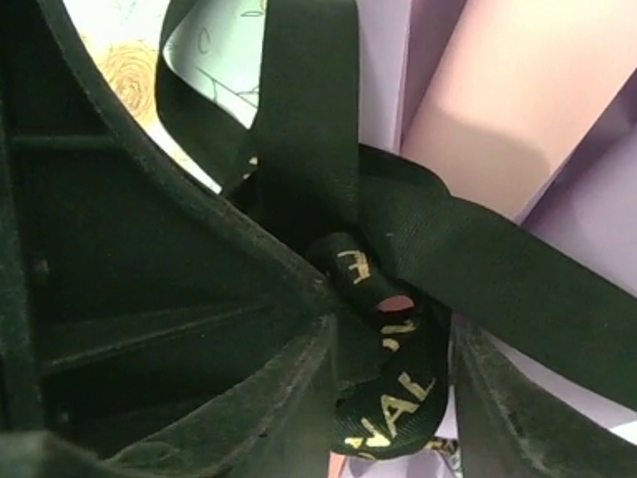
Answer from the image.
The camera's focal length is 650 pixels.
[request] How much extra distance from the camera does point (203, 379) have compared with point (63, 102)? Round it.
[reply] 3 cm behind.
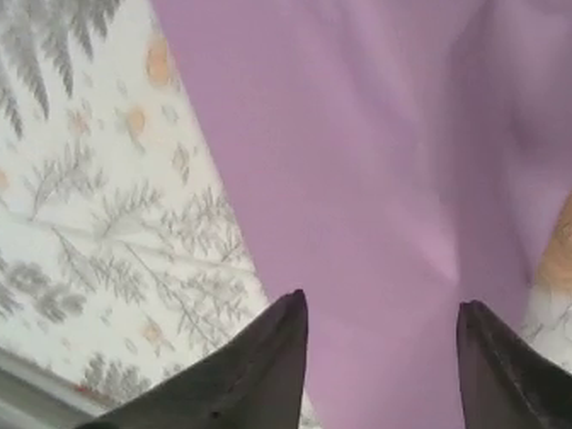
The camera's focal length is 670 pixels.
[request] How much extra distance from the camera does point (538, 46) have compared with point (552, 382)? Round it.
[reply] 10 cm behind.
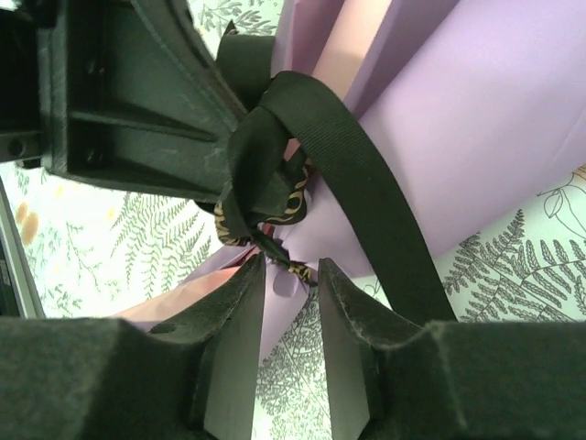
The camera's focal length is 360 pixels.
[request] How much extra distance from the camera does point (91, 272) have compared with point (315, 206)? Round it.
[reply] 18 cm behind.
